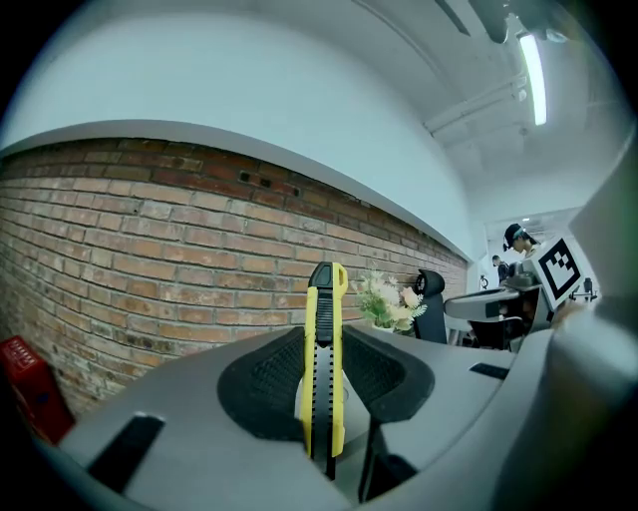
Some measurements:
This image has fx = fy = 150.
Prompt: Seen from the camera, which is farther off, the spot at [287, 181] or the knife? If it isn't there, say "N/A".
Response: The spot at [287, 181].

Prompt: For the log: distance between the spot at [401, 123] and the spot at [208, 266], in cm?
Response: 140.8 centimeters.

